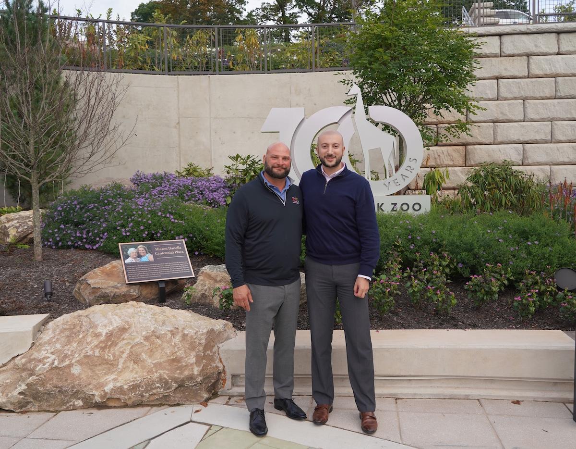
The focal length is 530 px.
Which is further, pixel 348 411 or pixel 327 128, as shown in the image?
pixel 327 128

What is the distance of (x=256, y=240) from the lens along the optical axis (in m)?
3.14

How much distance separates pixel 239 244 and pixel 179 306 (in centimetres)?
169

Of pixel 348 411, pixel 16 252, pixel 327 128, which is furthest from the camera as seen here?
pixel 327 128

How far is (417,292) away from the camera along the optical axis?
4242 mm

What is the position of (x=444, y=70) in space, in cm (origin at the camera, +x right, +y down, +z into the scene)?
(263, -258, 884)

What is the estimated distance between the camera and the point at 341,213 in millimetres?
3135

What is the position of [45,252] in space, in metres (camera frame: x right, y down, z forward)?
(-2.96, 0.34, 6.41)

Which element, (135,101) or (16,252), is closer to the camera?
(16,252)

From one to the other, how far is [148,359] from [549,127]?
30.0 feet

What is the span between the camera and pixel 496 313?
431 centimetres

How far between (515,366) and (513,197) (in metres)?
5.73

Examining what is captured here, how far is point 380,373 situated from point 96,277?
2657mm

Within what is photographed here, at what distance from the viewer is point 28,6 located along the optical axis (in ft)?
26.9

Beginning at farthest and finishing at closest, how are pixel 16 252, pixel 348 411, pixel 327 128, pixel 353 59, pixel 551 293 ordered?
pixel 327 128, pixel 353 59, pixel 16 252, pixel 551 293, pixel 348 411

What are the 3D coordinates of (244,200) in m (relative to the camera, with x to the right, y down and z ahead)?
(-0.26, -0.14, 3.12)

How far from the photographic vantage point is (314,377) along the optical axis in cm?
330

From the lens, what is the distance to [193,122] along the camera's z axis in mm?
11453

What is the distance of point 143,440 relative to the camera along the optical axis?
3025 millimetres

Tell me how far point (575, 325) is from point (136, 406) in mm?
3263

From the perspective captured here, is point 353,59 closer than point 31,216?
No

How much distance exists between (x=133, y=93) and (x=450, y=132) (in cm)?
654

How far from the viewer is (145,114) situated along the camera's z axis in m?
11.2
